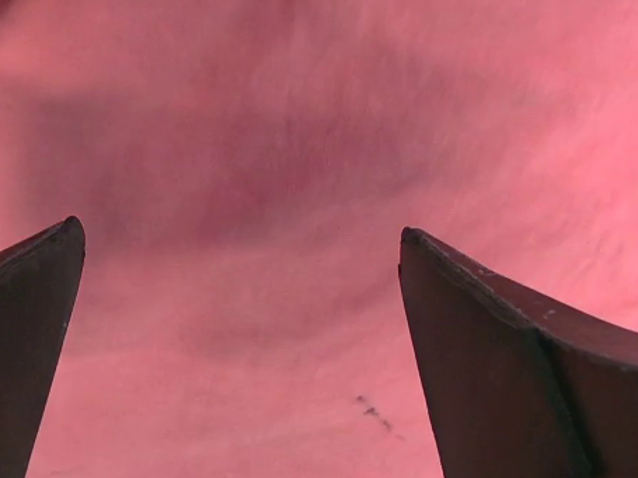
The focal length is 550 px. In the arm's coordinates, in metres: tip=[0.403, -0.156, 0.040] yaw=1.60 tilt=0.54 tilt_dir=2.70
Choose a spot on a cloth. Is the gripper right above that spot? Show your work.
Cloth: at (268, 49)
Spot straight below the gripper: (221, 194)
Gap right in the image ~ 0.014 m
Gap up in the image ~ 0.045 m
Image right, in the arm's axes = (cos(yaw), sin(yaw)) = (cos(1.60), sin(1.60)) = (-0.029, 1.000)
Image up, in the arm's axes = (-sin(yaw), cos(yaw)) = (-1.000, -0.029)
Move = gap right * image right + gap up * image up = 0.014 * (-0.029, 1.000) + 0.045 * (-1.000, -0.029) = (-0.045, 0.013) m
Target = tip + move = (0.403, -0.156) + (-0.045, 0.013) = (0.358, -0.143) m
Distance to move = sqrt((-0.045)**2 + 0.013**2) = 0.047 m
Lined up (within 0.02 m)? 0.047 >= 0.02, so no
